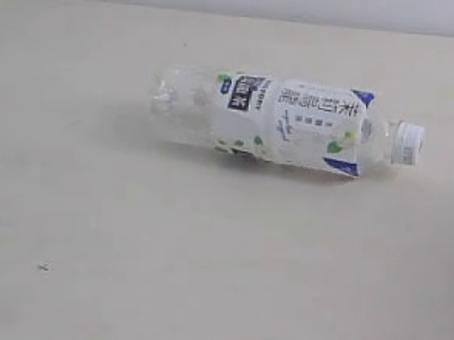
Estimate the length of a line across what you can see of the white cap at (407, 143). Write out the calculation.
True size ≈ 3.0 cm
Endpoints: (404, 164), (411, 123)
Size in the image = √((411 - 404)² + (164 - 123)²) = 42 px
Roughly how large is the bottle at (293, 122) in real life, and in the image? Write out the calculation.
True size ≈ 21.5 cm
Endpoints: (151, 99), (423, 144)
Size in the image = √((423 - 151)² + (144 - 99)²) = 276 px
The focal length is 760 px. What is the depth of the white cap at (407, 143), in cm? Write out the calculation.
Depth = focal length × true size / size in the image = 760 × 3.0 / 42 = 54.3 cm
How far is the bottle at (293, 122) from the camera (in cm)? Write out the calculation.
Depth = focal length × true size / size in the image = 760 × 21.5 / 276 = 59.2 cm
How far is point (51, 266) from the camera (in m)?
0.531
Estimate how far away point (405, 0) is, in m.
0.736
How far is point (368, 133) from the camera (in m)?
0.551
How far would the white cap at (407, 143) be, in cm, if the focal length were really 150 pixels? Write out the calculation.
Depth = focal length × true size / size in the image = 150 × 3.0 / 42 = 10.7 cm
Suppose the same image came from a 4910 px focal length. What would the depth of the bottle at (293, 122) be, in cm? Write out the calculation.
Depth = focal length × true size / size in the image = 4910 × 21.5 / 276 = 382.5 cm
